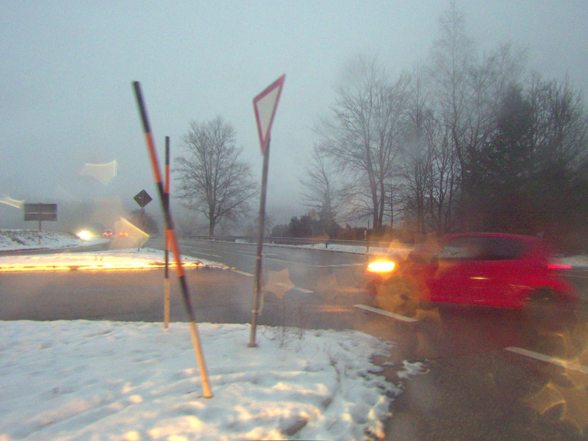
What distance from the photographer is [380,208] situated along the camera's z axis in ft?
106

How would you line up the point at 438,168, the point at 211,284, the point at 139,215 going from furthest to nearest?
the point at 438,168, the point at 139,215, the point at 211,284

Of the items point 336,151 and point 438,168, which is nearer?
point 438,168

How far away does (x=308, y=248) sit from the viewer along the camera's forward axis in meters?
27.7

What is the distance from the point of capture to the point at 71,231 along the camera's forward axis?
52.2 m

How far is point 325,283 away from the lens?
365 inches

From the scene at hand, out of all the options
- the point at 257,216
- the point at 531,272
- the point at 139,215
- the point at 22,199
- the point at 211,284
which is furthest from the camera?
the point at 22,199

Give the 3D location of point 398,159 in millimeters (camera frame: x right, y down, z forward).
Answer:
(7514, -4190, 26073)

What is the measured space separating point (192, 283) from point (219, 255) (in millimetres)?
8036

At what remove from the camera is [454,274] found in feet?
21.6

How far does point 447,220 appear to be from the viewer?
2489 cm

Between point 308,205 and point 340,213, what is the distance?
6.75m

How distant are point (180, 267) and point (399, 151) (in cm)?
1636

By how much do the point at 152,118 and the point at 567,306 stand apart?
676cm

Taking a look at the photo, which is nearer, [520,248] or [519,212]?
[520,248]

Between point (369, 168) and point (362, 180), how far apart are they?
4.19ft

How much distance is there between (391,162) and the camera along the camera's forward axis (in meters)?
25.9

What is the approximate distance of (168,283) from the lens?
27.7 feet

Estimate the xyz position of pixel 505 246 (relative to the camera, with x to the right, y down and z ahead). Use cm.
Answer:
(371, 44, 640)

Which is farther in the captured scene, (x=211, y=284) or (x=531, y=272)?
(x=211, y=284)

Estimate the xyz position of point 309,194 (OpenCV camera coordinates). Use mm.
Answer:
(1434, -2388, 34206)

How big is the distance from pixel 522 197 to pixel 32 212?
3543 cm

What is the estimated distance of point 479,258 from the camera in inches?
255
